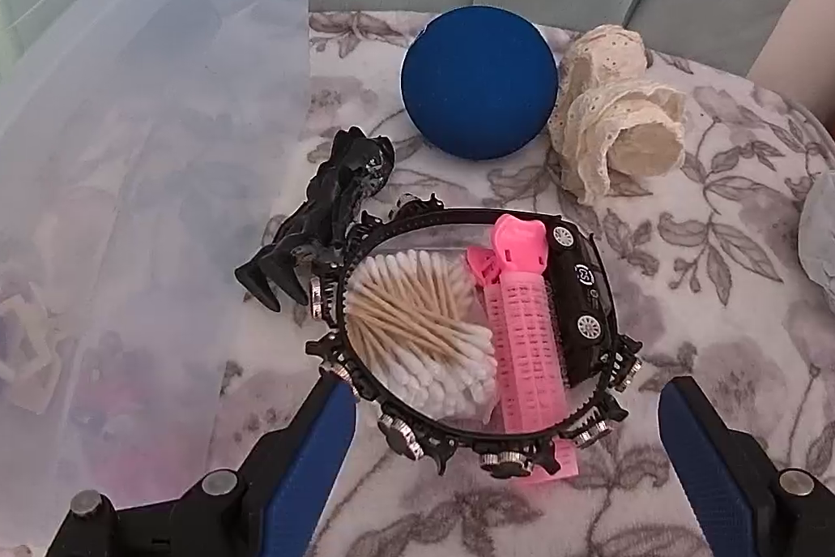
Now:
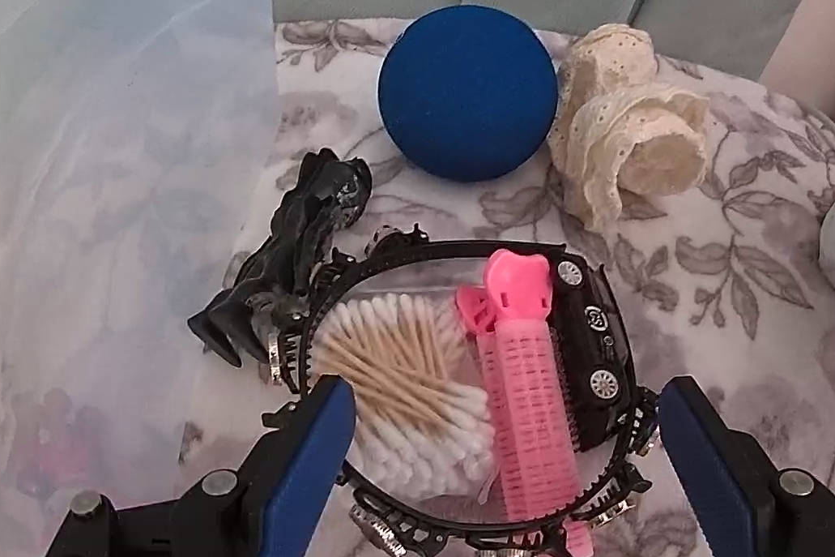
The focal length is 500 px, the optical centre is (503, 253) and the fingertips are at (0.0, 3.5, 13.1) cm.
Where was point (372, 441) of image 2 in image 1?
[395, 366]
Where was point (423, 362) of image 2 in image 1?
[438, 305]
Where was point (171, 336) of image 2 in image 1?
[214, 286]
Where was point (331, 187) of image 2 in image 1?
[360, 160]
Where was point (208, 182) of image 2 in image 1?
[245, 155]
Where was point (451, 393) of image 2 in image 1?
[461, 331]
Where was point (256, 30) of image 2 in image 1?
[293, 22]
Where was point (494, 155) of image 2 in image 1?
[501, 136]
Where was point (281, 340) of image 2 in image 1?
[321, 284]
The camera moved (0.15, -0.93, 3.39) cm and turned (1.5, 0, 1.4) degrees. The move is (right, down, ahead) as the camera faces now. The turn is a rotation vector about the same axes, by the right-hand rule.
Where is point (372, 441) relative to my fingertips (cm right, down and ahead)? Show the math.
Match in image 1: (395, 366)
Lens distortion: too large to triangulate
Estimated depth ≈ 13.3 cm
Right of the camera ≈ -3.8 cm
Down from the camera ≈ 5.4 cm
From the fingertips = (right, down, depth) - fingertips = (-3.8, 5.4, 13.3) - (0.0, 3.5, 13.1) = (-3.8, 1.9, 0.2) cm
Between the fingers? no
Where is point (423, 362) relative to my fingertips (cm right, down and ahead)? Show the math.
Match in image 1: (438, 305)
Lens distortion: small
Corrected for the turn = (438, 305) rotated by (-1.5, 0, -1.4) degrees = (439, 320)
Parallax in y = 320 - 362 = -42 px
Pixels from centre = 320 - 253 = 67 px
Depth = (focal length * move down - pixels from centre * move ahead) / parallax = (500 * (-0.93) - 67 * 3.39) / (-42) = (-465 - 227.13) / (-42) = -692.13 / (-42) = 16.5 cm
Right of the camera = (x - centre x) * depth / focal length = (423 - 503) * 16.5 / 500 = -2.6 cm
Down from the camera = (y - centre y) * depth / focal length = (362 - 253) * 16.5 / 500 = 3.6 cm
From the fingertips = (right, down, depth) - fingertips = (-2.6, 3.6, 16.5) - (0.0, 3.5, 13.1) = (-2.6, 0.1, 3.4) cm
Between the fingers? no
